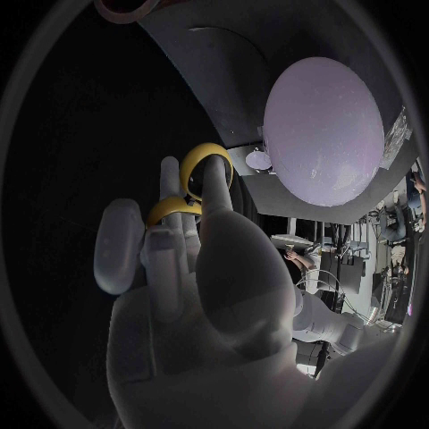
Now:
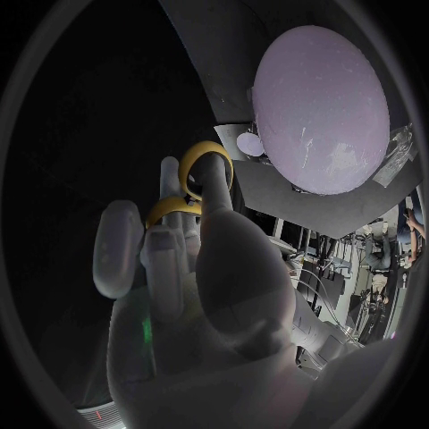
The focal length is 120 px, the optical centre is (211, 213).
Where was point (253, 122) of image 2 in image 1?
[260, 142]
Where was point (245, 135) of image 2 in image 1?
[253, 154]
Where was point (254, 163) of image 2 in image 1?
[263, 175]
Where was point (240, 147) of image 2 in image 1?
[249, 164]
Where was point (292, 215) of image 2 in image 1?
[304, 213]
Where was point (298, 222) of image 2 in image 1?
[311, 217]
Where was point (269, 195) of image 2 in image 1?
[280, 199]
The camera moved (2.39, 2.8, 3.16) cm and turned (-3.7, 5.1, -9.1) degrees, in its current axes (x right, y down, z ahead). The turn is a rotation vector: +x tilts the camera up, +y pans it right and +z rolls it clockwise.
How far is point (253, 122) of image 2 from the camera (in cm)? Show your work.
Same point in image 1: (260, 142)
Lens distortion: too large to triangulate
Depth by eye ~ 24.2 cm
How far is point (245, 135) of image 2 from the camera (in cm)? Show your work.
Same point in image 1: (253, 154)
Lens distortion: too large to triangulate
Depth by eye ~ 28.4 cm
